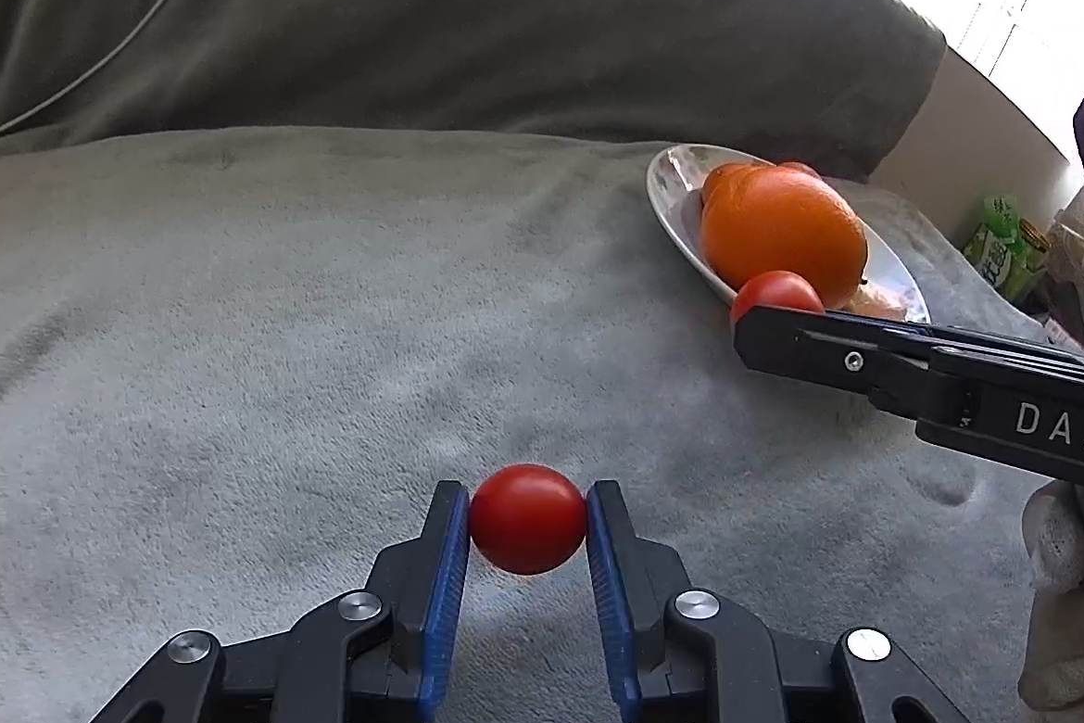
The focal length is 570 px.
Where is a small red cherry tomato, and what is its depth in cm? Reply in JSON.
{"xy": [527, 517], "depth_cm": 11.1}
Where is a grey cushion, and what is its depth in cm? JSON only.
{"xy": [216, 338], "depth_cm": 17.2}
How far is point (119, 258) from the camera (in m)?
0.18
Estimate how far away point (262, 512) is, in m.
0.14
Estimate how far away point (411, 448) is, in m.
0.17
